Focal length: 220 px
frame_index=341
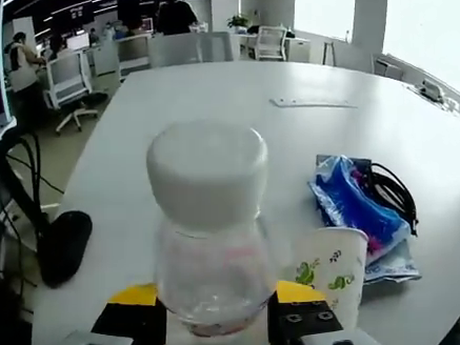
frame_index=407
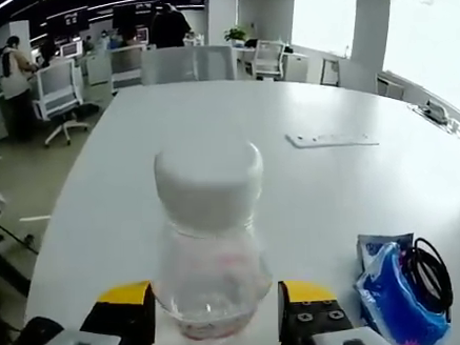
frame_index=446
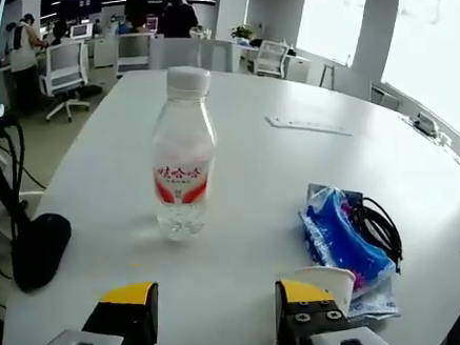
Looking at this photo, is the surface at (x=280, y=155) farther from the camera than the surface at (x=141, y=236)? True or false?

True.

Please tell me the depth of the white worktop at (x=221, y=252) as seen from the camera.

0.230 m.

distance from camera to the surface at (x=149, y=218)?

0.249 m.

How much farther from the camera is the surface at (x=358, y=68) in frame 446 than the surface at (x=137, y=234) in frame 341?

2.391 m.

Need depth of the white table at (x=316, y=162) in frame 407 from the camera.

0.395 m.

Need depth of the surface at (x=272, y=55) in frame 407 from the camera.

2.959 m.

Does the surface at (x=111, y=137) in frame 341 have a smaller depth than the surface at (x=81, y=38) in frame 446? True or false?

True.

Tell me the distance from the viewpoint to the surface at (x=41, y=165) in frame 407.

1.624 m.

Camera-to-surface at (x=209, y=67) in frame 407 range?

0.940 m.

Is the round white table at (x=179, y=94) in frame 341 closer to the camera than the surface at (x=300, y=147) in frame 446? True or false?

False.

